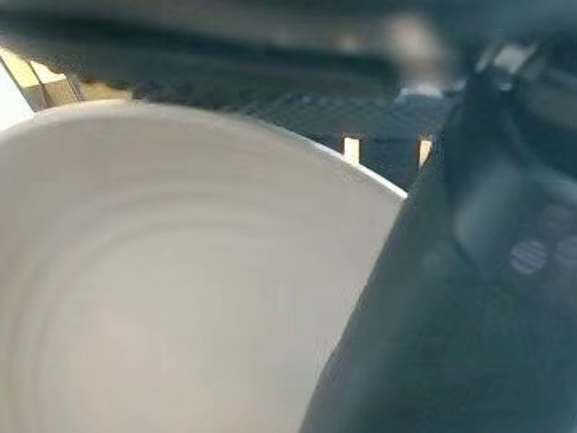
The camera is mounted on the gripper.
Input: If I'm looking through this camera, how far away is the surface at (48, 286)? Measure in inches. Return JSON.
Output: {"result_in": 5.0}
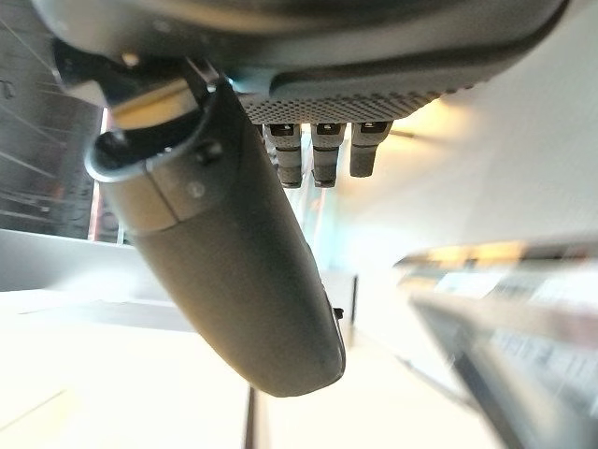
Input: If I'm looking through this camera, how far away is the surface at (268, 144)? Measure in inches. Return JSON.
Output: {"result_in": 5.7}
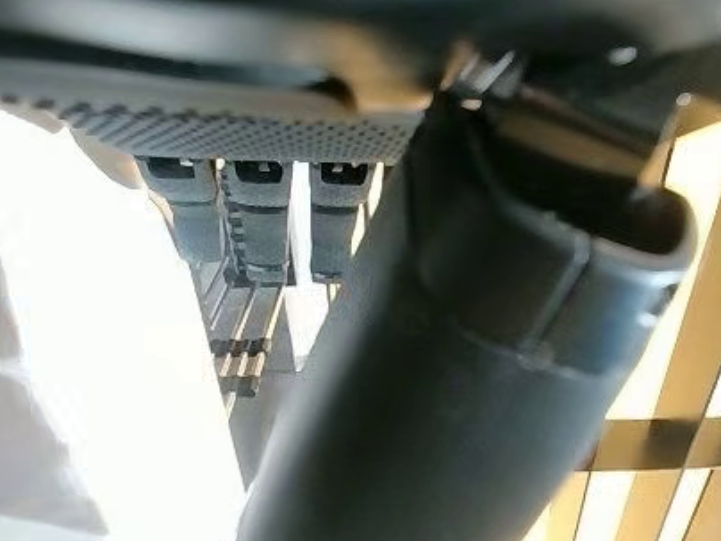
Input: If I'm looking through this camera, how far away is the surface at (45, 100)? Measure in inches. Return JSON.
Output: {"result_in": 2.4}
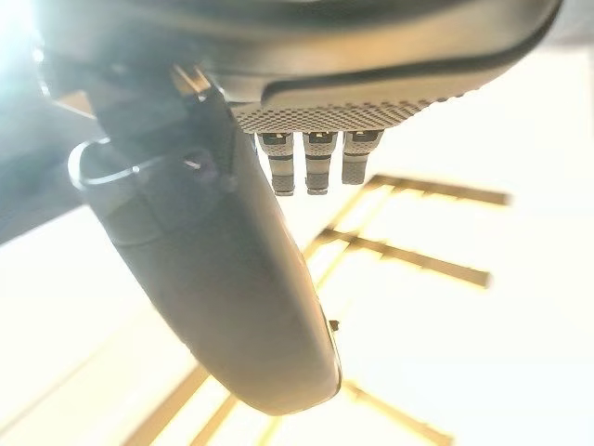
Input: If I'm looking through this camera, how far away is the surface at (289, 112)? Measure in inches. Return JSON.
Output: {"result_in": 2.7}
